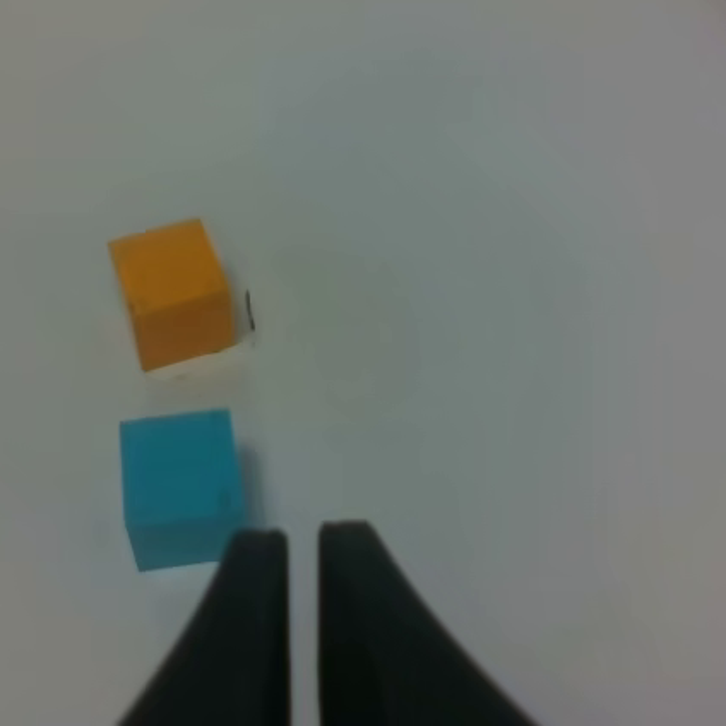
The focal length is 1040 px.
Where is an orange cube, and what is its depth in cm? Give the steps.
Position in the image: (170, 271)
Edges: (158, 230), (193, 357)
Size in pixels = √((193 − 158)² + (357 − 230)²) = 132 px
Real size ≈ 5.3 cm
Distance from the camera = focal length × real size / size in pixels = 1040 × 5.3 / 132 = 41.8 cm
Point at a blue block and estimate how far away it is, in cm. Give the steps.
Position in the image: (184, 511)
Edges: (172, 416), (191, 562)
Size in pixels = √((191 − 172)² + (562 − 416)²) = 147 px
Real size ≈ 5.2 cm
Distance from the camera = focal length × real size / size in pixels = 1040 × 5.2 / 147 = 36.8 cm
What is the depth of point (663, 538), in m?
0.375
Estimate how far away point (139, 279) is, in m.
0.403
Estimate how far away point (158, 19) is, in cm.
56.8
